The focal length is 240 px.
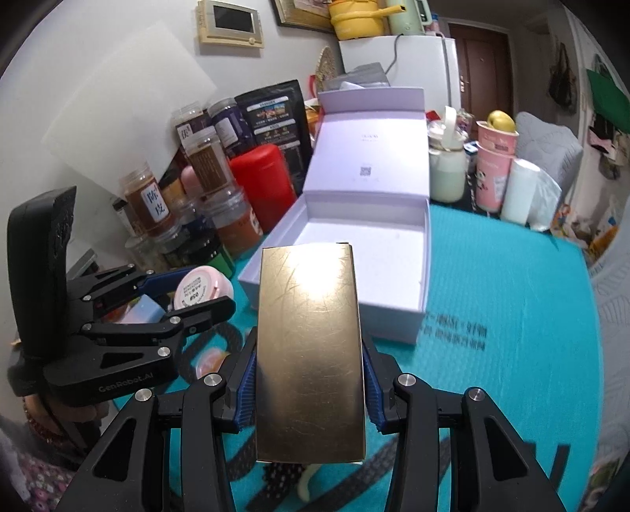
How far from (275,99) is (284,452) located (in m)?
0.533

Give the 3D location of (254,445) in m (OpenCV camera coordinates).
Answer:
(-0.056, 0.179, 0.194)

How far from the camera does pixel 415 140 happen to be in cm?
37.0

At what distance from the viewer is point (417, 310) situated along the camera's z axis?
211 millimetres

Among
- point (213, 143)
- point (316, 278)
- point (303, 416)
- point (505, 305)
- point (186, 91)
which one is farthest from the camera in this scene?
point (186, 91)

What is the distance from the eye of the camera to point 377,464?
16.1 cm

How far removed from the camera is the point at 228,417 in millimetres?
61

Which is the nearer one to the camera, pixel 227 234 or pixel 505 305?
pixel 505 305

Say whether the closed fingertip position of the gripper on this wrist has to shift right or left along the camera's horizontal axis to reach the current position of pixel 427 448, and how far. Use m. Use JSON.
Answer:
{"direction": "right", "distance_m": 0.029}

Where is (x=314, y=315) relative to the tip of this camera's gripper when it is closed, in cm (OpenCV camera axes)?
(0.1, -1.7, -2.7)

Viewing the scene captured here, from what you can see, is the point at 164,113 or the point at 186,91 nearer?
the point at 164,113

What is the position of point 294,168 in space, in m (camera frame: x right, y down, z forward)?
(-0.033, -0.212, 0.484)

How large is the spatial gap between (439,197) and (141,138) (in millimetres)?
572

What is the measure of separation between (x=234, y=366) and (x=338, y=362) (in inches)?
1.63

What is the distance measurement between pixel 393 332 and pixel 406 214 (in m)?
0.219

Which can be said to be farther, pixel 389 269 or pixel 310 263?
pixel 389 269

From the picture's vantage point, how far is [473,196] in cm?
43.9

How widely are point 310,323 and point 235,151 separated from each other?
1.340 ft

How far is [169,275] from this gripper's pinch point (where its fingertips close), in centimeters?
13.1

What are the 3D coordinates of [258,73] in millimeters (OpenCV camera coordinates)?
(-154, -588, 541)

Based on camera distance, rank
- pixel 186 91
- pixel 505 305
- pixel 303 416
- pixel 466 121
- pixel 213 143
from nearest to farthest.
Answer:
pixel 303 416 < pixel 505 305 < pixel 213 143 < pixel 186 91 < pixel 466 121

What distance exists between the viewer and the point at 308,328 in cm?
10.0

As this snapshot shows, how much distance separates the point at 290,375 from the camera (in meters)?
0.091

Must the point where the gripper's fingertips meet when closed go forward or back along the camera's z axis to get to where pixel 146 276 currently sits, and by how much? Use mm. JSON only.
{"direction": "forward", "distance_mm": 38}

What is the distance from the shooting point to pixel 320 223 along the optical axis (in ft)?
1.445

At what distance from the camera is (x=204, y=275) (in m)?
0.173
